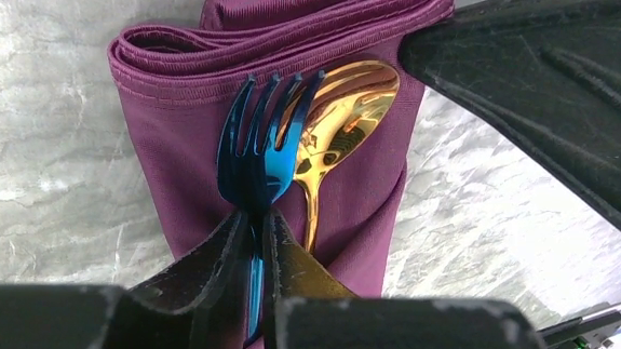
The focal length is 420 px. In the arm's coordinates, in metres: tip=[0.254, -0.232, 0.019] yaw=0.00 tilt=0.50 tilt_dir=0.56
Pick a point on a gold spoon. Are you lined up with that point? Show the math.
Gold spoon: at (355, 95)
Going straight down, the gripper lands at: (248, 197)
Offset right in the picture ≈ 0.026 m
Offset up in the picture ≈ 0.047 m
Picture right, in the arm's axes = (cos(yaw), sin(yaw)) = (cos(0.00), sin(0.00)) = (1.000, 0.000)
Picture up, in the arm's axes = (-sin(yaw), cos(yaw)) = (0.000, 1.000)
Move = offset right × picture right + offset up × picture up = 0.026 × (1.000, 0.000) + 0.047 × (0.000, 1.000) = (0.026, 0.047) m
New position = tip + move = (0.254, -0.232) + (0.026, 0.047) = (0.280, -0.185) m
Distance to move = √(0.026² + 0.047²) = 0.054 m
Lined up (within 0.02 m)? 0.054 ≥ 0.02, so no
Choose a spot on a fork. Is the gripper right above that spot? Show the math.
Fork: at (255, 175)
Going straight down, the gripper lands at: (248, 197)
Offset right in the picture ≈ -0.005 m
Offset up in the picture ≈ 0.026 m
Picture right, in the arm's axes = (cos(yaw), sin(yaw)) = (cos(0.00), sin(0.00)) = (1.000, 0.000)
Picture up, in the arm's axes = (-sin(yaw), cos(yaw)) = (0.000, 1.000)
Move = offset right × picture right + offset up × picture up = -0.005 × (1.000, 0.000) + 0.026 × (0.000, 1.000) = (-0.005, 0.026) m
New position = tip + move = (0.254, -0.232) + (-0.005, 0.026) = (0.249, -0.206) m
Distance to move = √((-0.005)² + 0.026²) = 0.026 m
Lined up (within 0.02 m)? 0.026 ≥ 0.02, so no
